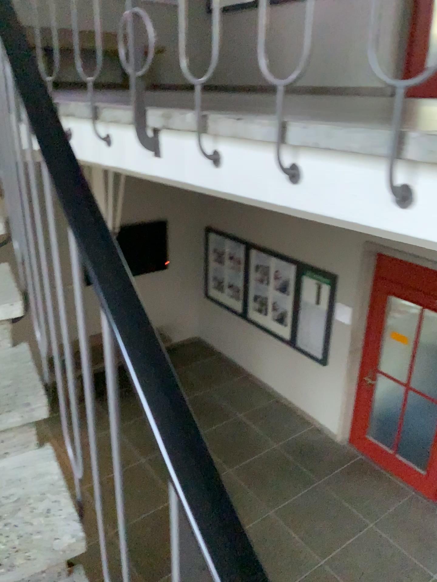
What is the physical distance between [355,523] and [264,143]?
4.62 meters

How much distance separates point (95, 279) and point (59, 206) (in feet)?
0.94

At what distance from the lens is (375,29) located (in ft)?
13.6

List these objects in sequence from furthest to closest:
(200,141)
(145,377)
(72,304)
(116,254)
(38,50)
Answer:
(38,50), (200,141), (72,304), (116,254), (145,377)

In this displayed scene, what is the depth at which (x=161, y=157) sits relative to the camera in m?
1.58

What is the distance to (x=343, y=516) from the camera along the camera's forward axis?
15.9ft

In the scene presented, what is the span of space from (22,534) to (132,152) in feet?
3.96

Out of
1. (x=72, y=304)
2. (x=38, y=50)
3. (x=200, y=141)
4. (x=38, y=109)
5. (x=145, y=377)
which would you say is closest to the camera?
(x=145, y=377)

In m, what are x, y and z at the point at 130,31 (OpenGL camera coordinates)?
(-0.26, 0.75, -1.45)

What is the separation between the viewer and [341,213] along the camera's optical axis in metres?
1.11

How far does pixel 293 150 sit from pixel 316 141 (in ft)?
0.30

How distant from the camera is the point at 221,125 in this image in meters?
1.27

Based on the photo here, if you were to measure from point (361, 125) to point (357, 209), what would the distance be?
0.58 feet

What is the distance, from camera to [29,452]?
4.17 feet

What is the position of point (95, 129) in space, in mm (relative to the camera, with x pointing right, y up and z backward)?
(-454, 577, -1808)

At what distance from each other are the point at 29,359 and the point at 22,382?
0.09 metres

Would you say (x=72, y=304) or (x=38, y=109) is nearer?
(x=72, y=304)

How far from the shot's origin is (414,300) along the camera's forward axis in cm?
465

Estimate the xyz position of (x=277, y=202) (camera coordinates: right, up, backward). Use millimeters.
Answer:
(154, 211, -1244)

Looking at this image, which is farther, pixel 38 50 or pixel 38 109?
pixel 38 50

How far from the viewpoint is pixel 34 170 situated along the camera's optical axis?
1148 mm

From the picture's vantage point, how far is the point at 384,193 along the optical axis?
3.27 ft
